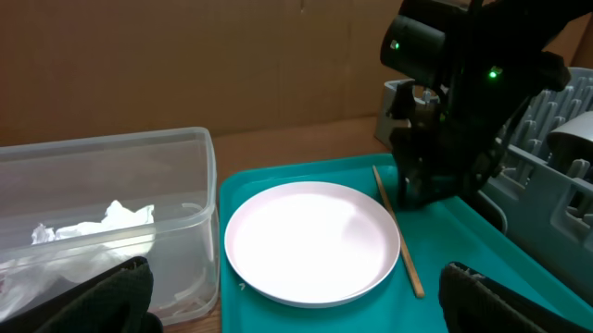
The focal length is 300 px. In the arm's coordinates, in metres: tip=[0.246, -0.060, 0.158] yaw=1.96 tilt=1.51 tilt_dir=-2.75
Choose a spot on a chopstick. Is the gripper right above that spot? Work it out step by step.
Chopstick: pixel (419, 290)
Going straight down, the gripper lands: below the picture
Error right in the picture ≈ 0.114 m
Error up in the picture ≈ 0.121 m
Picture right, in the arm's axes = (cos(yaw), sin(yaw)) = (cos(1.96), sin(1.96)) = (-0.379, 0.925)
Picture up, in the arm's axes = (-sin(yaw), cos(yaw)) = (-0.925, -0.379)
Move = error right × picture right + error up × picture up = 0.114 × (-0.379, 0.925) + 0.121 × (-0.925, -0.379) = (-0.155, 0.060) m
Target = tip + move = (0.246, -0.060) + (-0.155, 0.060) = (0.091, 0.000) m
Length of the move = √((-0.155)² + 0.060²) = 0.166 m
Lined up (within 0.02 m)? 0.166 ≥ 0.02, so no
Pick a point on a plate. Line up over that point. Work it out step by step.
Plate: pixel (311, 235)
Going straight down, the gripper lands: below the picture
Error right in the picture ≈ 0.017 m
Error up in the picture ≈ 0.195 m
Picture right, in the arm's axes = (cos(yaw), sin(yaw)) = (cos(1.96), sin(1.96)) = (-0.379, 0.925)
Picture up, in the arm's axes = (-sin(yaw), cos(yaw)) = (-0.925, -0.379)
Move = error right × picture right + error up × picture up = 0.017 × (-0.379, 0.925) + 0.195 × (-0.925, -0.379) = (-0.187, -0.058) m
Target = tip + move = (0.246, -0.060) + (-0.187, -0.058) = (0.059, -0.118) m
Length of the move = √((-0.187)² + (-0.058)²) = 0.196 m
Lined up to begin with (within 0.02 m)? 0.196 ≥ 0.02, so no
